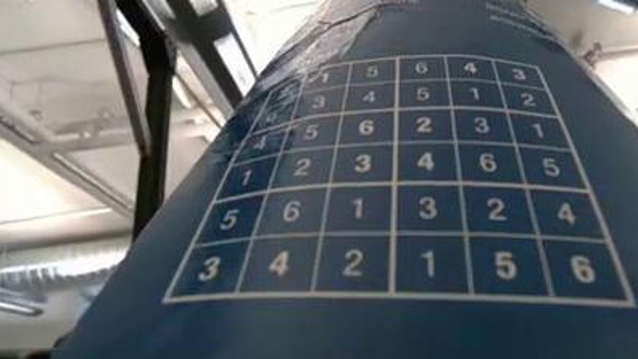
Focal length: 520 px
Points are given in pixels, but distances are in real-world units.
Between pixel x=350, y=171 and pixel x=342, y=147, what's the distance?
Answer:
Estimated: 0.2 inches.
how far away is pixel x=356, y=173 from the camera in this shot
Answer:
It's 2.8 inches away.
How far is pixel x=305, y=115 from where the picture was taken?
Answer:
About 3.2 inches from the camera.
What's the length of the vector from pixel x=356, y=173 to pixel x=387, y=121?
Answer:
Straight line: 0.4 inches.
What's the z-distance of pixel x=350, y=171 from the camera?
Answer:
It's about 2.8 inches away.
Estimate the distance between the camera and pixel x=342, y=147.
Answer:
Close to 3.0 inches.
What's the depth to pixel x=387, y=121?
Answer:
Depth: 3.1 inches.
